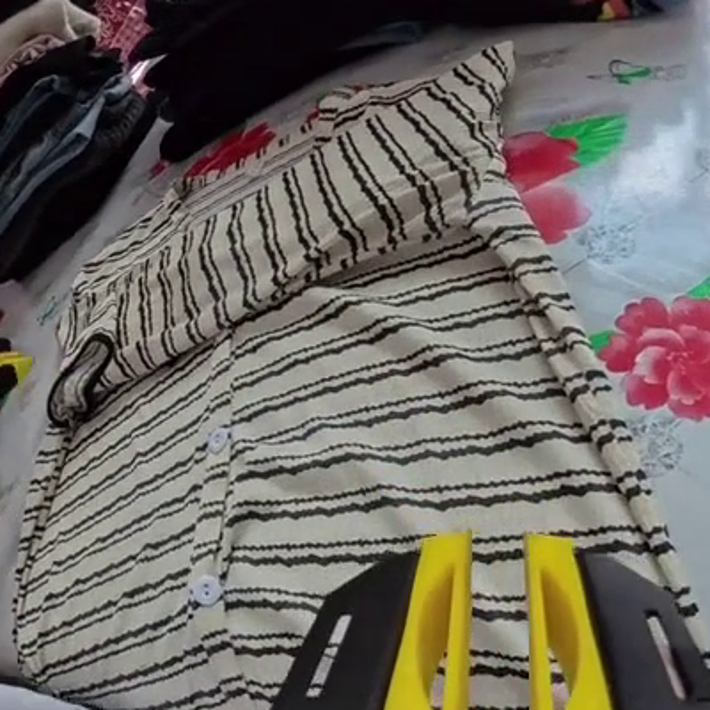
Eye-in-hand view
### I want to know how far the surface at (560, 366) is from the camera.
24.3 centimeters

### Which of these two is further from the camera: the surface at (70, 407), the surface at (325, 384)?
The surface at (70, 407)

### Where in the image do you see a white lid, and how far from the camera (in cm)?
No white lid in view, so I can't say.

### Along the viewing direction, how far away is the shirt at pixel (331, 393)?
32.3 centimeters

